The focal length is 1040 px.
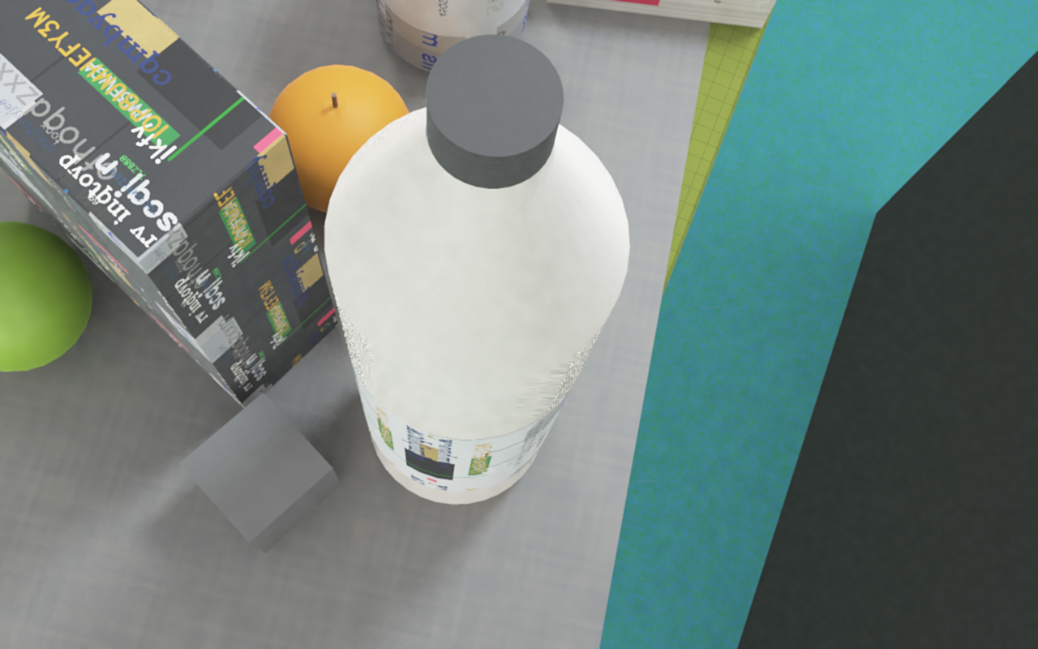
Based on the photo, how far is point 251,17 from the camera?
0.580 meters

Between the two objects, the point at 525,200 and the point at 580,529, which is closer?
the point at 525,200

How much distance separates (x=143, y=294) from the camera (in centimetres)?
42.3

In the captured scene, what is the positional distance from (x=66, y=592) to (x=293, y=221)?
222mm

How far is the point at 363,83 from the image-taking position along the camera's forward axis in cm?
50.1

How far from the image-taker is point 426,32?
0.536m

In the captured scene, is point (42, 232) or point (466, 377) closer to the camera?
point (466, 377)

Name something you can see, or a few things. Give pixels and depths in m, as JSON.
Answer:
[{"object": "box", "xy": [164, 183], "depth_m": 0.329}]

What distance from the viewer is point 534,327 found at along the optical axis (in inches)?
10.86

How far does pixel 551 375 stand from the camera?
0.301 m

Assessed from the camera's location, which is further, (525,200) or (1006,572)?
(1006,572)

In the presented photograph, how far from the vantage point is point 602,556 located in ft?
1.655

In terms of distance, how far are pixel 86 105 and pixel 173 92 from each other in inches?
1.08

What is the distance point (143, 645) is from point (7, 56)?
0.271 meters

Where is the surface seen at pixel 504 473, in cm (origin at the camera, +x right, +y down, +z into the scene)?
(-0.6, 6.4, 44.9)

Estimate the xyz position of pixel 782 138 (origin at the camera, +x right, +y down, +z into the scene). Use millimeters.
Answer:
(379, -267, 1492)

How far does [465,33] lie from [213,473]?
253 millimetres

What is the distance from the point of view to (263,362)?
1.574 feet
